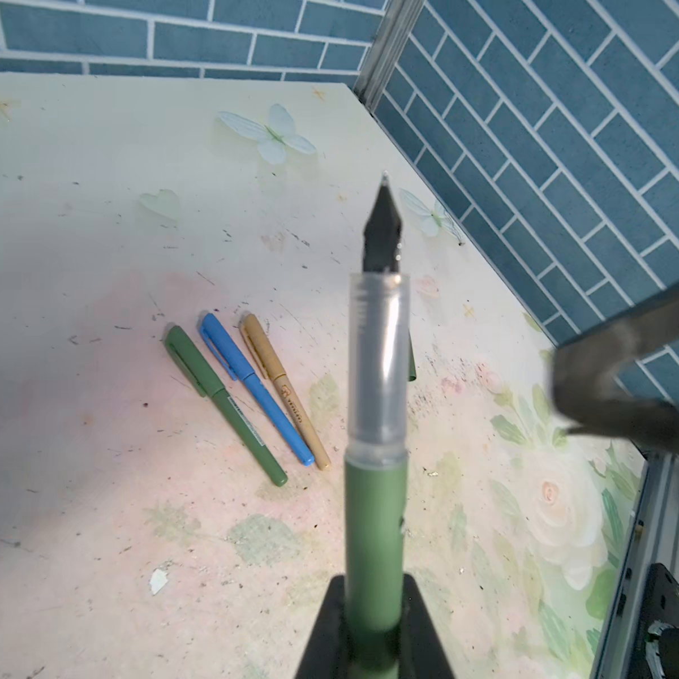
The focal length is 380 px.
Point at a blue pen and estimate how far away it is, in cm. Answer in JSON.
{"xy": [215, 338], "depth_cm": 29.5}
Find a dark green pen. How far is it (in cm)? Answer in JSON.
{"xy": [181, 347], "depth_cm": 28.0}
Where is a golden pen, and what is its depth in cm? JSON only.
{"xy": [261, 349], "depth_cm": 31.0}
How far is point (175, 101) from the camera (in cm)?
39.3
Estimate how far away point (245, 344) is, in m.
0.315
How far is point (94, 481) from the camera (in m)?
0.228
